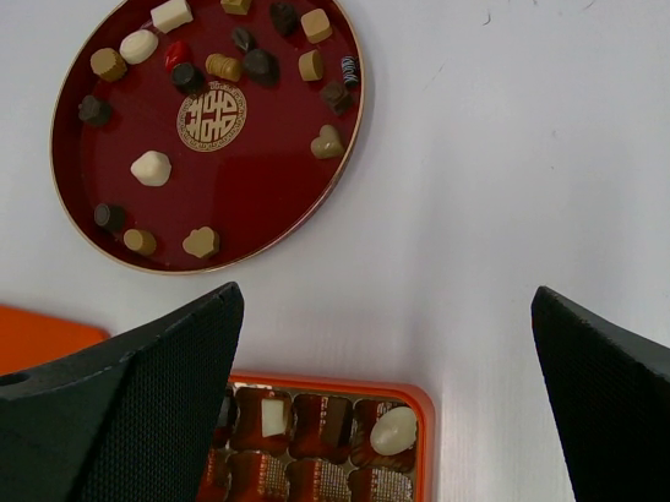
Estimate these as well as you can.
Could you tell me the width of the gold seal-like emblem at (x=211, y=115)?
A) 6.9 centimeters
B) 28.7 centimeters
C) 14.1 centimeters
A)
What's the z-distance of the chocolate at (x=151, y=167) from the camera?
A) 197.1 centimeters
B) 41.9 centimeters
C) 90.8 centimeters
B)
Quick one: the orange tray at (x=425, y=437) or the red plate at (x=276, y=197), which is farther out from the camera?
A) the red plate
B) the orange tray
A)
